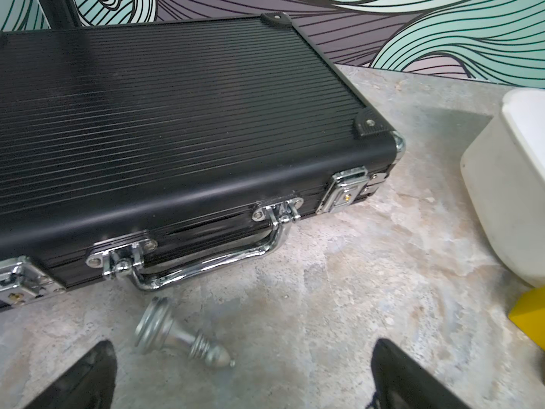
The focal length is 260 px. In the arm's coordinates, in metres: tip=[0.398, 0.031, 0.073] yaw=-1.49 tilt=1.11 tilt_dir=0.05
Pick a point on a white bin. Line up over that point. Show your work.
White bin: pixel (539, 160)
Going straight down, the gripper lands at: (236, 369)
Gap right in the picture ~ 0.198 m
Gap up in the picture ~ 0.106 m
Picture right, in the arm's axes = (cos(yaw), sin(yaw)) = (cos(-1.49), sin(-1.49)) = (0.081, -0.997)
Picture up, in the arm's axes = (-sin(yaw), cos(yaw)) = (0.997, 0.081)
Move = gap right * picture right + gap up * picture up = 0.198 * (0.081, -0.997) + 0.106 * (0.997, 0.081) = (0.122, -0.189) m
Goal = tip + move = (0.398, 0.031) + (0.122, -0.189) = (0.520, -0.158) m
Length of the move = sqrt(0.122**2 + (-0.189)**2) = 0.225 m
Lined up before moving (within 0.02 m)? 0.225 >= 0.02, so no
